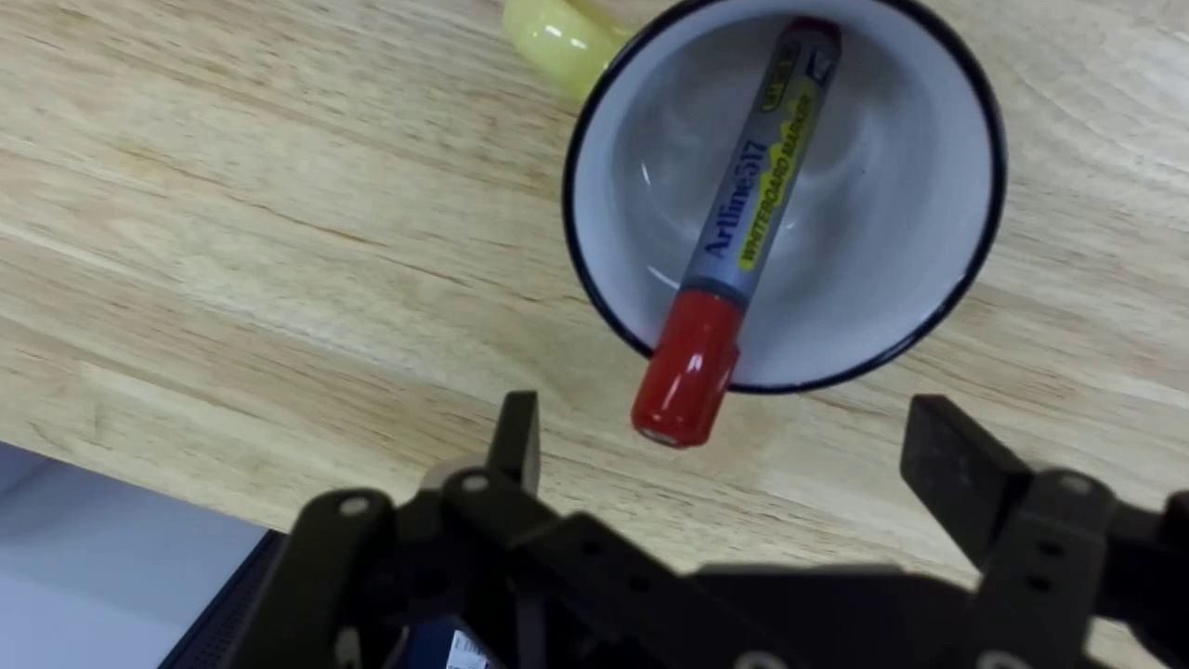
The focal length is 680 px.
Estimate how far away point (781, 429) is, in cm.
28.1
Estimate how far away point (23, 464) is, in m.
0.889
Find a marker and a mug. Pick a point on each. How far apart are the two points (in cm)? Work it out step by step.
Marker: pixel (739, 228), depth: about 16.8 cm
Mug: pixel (915, 245), depth: about 17.4 cm
Offset across the image: about 4.6 cm
Depth offset = 17.4 - 16.8 = 0.6 cm
Distance = sqrt(offset across the image^2 + depth offset^2) = sqrt(4.6^2 + 0.6^2) = 4.6 cm
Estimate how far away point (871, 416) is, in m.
0.272
